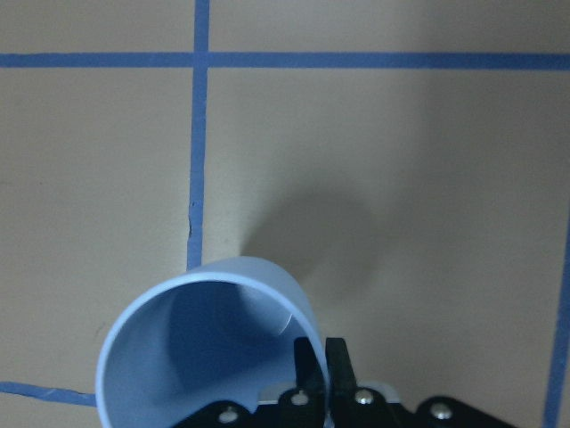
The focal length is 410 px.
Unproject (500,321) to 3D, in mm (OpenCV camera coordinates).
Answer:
(145, 74, 282)

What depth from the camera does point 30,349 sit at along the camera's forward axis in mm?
311

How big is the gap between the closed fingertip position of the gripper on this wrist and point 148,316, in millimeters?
75

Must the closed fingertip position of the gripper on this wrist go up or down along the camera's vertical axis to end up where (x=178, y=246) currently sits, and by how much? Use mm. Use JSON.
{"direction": "up", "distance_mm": 35}

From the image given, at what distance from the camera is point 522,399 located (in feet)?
0.94

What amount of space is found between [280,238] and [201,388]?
0.12 metres

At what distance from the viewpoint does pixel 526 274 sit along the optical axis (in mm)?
278

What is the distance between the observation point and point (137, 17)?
0.29 meters

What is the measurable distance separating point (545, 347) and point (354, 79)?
0.22 m

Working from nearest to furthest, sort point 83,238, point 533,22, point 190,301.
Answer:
point 190,301 < point 533,22 < point 83,238

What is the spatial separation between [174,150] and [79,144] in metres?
0.07

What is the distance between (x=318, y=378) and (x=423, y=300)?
0.581ft

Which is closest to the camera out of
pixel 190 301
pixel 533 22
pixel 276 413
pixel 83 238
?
pixel 276 413

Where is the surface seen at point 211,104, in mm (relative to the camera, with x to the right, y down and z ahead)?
(-54, -76, 288)

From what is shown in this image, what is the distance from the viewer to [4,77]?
0.30 meters

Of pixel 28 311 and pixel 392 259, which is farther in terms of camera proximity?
pixel 28 311

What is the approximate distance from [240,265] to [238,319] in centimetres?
7.3

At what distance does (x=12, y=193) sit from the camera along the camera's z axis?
30.4 cm

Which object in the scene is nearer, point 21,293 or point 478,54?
point 478,54

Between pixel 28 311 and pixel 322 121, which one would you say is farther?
pixel 28 311

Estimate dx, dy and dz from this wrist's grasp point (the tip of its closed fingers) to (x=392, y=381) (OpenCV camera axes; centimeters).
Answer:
(6.1, 6.0, 13.1)

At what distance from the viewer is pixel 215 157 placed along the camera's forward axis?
29.0 cm

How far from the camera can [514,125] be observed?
272mm

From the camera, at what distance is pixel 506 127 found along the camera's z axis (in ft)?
0.89

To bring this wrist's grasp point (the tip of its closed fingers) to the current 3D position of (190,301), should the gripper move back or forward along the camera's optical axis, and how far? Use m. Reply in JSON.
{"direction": "forward", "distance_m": 0.062}

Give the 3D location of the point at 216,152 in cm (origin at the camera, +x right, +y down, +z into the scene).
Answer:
(-5.1, -4.3, 29.0)

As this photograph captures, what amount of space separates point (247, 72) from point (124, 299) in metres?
0.19
